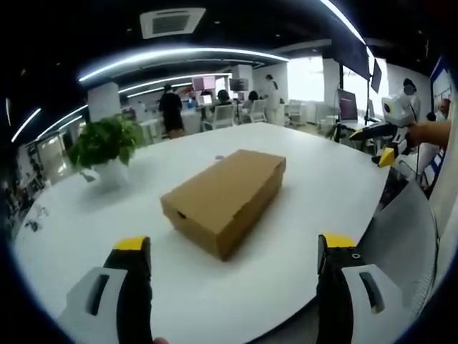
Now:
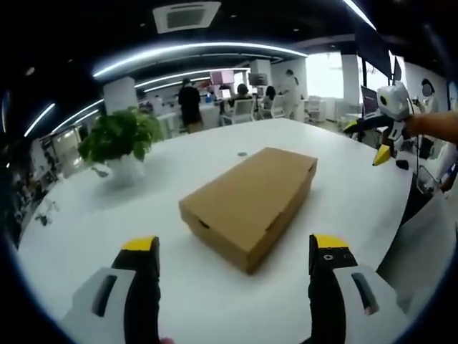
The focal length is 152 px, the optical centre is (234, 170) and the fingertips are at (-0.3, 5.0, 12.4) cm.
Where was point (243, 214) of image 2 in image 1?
[214, 205]
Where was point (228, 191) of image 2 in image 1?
[203, 187]
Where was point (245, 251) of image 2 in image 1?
[214, 234]
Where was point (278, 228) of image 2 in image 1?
[248, 217]
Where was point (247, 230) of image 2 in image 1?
[217, 217]
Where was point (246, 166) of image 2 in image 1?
[220, 166]
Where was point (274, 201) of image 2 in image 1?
[242, 193]
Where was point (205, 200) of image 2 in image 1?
[184, 195]
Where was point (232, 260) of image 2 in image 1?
[207, 247]
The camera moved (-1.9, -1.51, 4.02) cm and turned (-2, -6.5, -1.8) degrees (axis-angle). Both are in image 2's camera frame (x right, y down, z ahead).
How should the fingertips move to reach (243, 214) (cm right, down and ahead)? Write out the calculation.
Same point in image 1: (214, 205)
Lens distortion: too large to triangulate
Estimated depth ≈ 21.3 cm
Right of the camera = (x - centre x) × depth / focal length = (243 - 234) × 21.3 / 152 = 1.3 cm
Down from the camera = (y - centre y) × depth / focal length = (214 - 170) × 21.3 / 152 = 6.2 cm
Offset = (right, down, depth) - fingertips = (1.3, 6.2, 21.3) - (-0.3, 5.0, 12.4) = (1.6, 1.2, 8.9) cm
If I closed now, would that point be between the fingertips? no
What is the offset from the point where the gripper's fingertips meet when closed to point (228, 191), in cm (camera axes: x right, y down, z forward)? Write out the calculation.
Same point in image 1: (203, 187)
Lens distortion: small
With the camera's turn undone = (203, 187) rotated by (2, 6.5, 1.8) degrees = (220, 181)
Shift in y = 181 - 191 = -10 px
Pixels from centre = 181 - 170 = 11 px
Depth = (focal length × move down - pixels from centre × move ahead) / shift = (152 × (-1.51) - 11 × 4.02) / (-10) = (-229.52 - 44.22) / (-10) = -273.74 / (-10) = 27.4 cm
Right of the camera = (x - centre x) × depth / focal length = (228 - 234) × 27.4 / 152 = -1.1 cm
Down from the camera = (y - centre y) × depth / focal length = (191 - 170) × 27.4 / 152 = 3.8 cm
Offset = (right, down, depth) - fingertips = (-1.1, 3.8, 27.4) - (-0.3, 5.0, 12.4) = (-0.8, -1.2, 15.0) cm
If I closed now, would that point be between the fingertips? no
